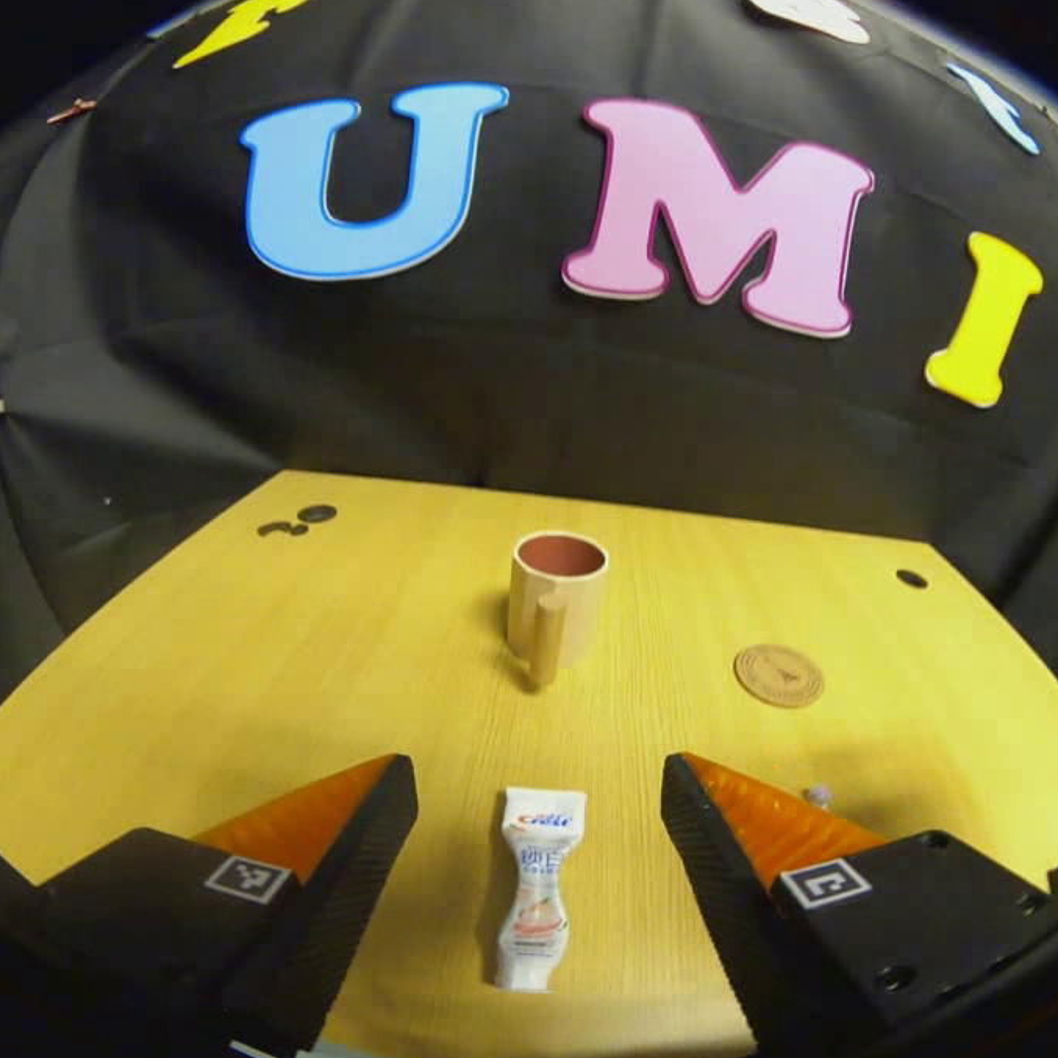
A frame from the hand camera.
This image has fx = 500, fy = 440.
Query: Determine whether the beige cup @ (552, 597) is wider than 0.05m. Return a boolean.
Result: true
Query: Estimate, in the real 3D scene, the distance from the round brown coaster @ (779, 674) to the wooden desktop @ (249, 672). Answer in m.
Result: ~0.467m
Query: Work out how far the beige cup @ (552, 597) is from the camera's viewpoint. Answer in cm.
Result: ~34.4cm
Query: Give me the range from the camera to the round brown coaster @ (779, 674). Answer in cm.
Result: ~41.1cm
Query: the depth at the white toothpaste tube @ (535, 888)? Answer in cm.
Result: ~20.2cm
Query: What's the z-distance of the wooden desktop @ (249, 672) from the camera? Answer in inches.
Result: ~13.9in
